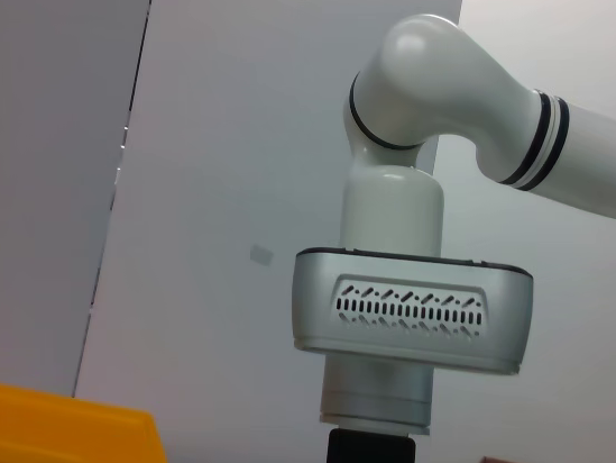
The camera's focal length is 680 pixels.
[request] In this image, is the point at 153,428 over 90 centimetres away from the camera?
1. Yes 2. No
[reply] 2.
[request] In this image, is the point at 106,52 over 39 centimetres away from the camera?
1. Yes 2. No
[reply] 1.
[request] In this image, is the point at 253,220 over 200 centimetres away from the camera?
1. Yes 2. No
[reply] 2.
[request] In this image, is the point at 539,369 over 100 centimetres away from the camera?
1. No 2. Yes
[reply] 2.
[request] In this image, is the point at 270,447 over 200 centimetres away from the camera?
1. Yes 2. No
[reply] 2.
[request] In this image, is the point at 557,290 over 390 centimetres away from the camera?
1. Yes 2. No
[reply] 2.
